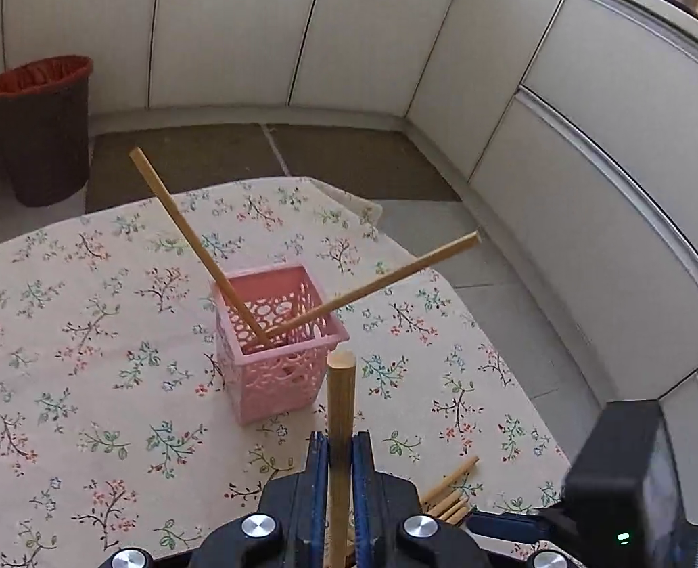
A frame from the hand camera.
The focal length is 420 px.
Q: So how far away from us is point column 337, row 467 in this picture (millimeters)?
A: 115
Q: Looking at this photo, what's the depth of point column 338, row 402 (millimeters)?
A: 108
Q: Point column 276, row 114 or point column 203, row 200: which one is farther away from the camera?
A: point column 276, row 114
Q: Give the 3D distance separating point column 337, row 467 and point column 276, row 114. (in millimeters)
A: 1235
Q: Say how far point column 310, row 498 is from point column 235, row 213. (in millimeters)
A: 428
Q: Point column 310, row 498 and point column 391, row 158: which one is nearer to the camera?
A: point column 310, row 498
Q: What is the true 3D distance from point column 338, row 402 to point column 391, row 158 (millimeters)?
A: 1241
